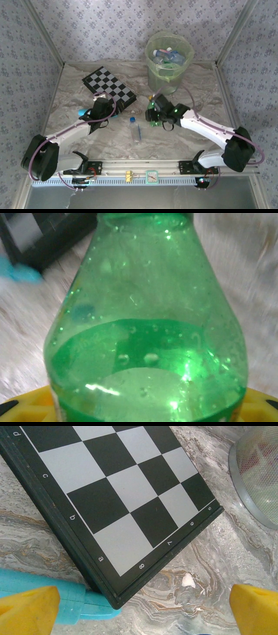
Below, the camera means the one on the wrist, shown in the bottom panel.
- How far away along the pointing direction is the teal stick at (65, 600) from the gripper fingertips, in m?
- 0.022 m
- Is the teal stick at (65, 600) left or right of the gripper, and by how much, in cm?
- left 5.8 cm
